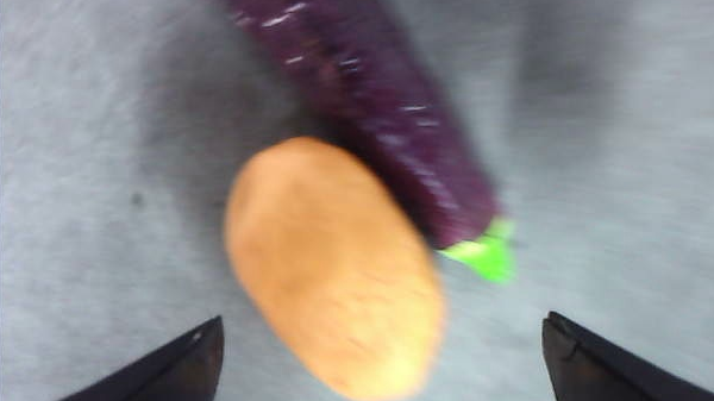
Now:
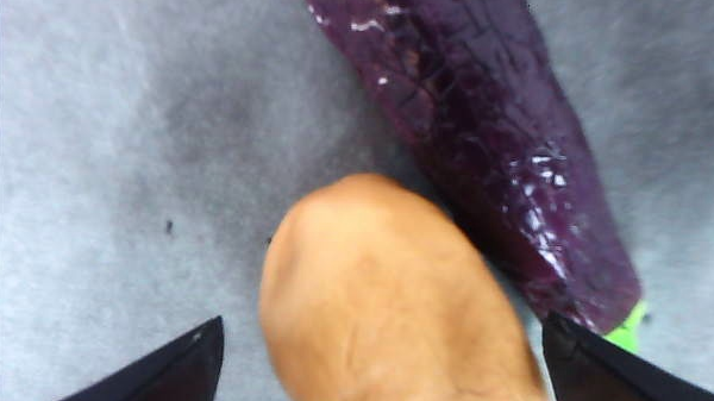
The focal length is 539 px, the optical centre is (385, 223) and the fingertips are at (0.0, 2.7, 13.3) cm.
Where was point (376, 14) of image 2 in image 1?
[285, 12]
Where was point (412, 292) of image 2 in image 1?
[332, 209]
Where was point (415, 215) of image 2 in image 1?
[334, 159]
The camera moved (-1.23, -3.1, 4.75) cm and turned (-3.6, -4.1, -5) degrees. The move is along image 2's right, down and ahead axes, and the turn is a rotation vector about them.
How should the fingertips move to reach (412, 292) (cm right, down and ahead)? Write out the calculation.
Same point in image 1: (332, 209)
Lens distortion: small
Without the rotation = (332, 209) rotated by (3.6, 4.1, 5) degrees = (373, 172)
Shift in y = 172 - 292 = -120 px
Pixels from centre = 172 - 223 = -51 px
Depth = (focal length * move down - pixels from centre * move ahead) / shift = (539 * (-3.1) - (-51) * 4.75) / (-120) = (-1670.9 - (-242.25)) / (-120) = -1428.65 / (-120) = 11.9 cm
Right of the camera = (x - centre x) * depth / focal length = (412 - 385) * 11.9 / 539 = 0.6 cm
Down from the camera = (y - centre y) * depth / focal length = (292 - 223) * 11.9 / 539 = 1.5 cm
Offset = (right, down, depth) - fingertips = (0.6, 1.5, 11.9) - (0.0, 2.7, 13.3) = (0.6, -1.2, -1.4) cm
Between the fingers? maybe
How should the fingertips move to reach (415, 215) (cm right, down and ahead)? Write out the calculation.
Same point in image 1: (334, 159)
Lens distortion: small
Without the rotation = (334, 159) rotated by (3.6, 4.1, 5) degrees = (380, 122)
Shift in y = 122 - 215 = -93 px
Pixels from centre = 122 - 223 = -101 px
Depth = (focal length * move down - pixels from centre * move ahead) / shift = (539 * (-3.1) - (-101) * 4.75) / (-93) = (-1670.9 - (-479.75)) / (-93) = -1191.15 / (-93) = 12.8 cm
Right of the camera = (x - centre x) * depth / focal length = (415 - 385) * 12.8 / 539 = 0.7 cm
Down from the camera = (y - centre y) * depth / focal length = (215 - 223) * 12.8 / 539 = -0.2 cm
Offset = (right, down, depth) - fingertips = (0.7, -0.2, 12.8) - (0.0, 2.7, 13.3) = (0.7, -2.9, -0.5) cm
Between the fingers? no
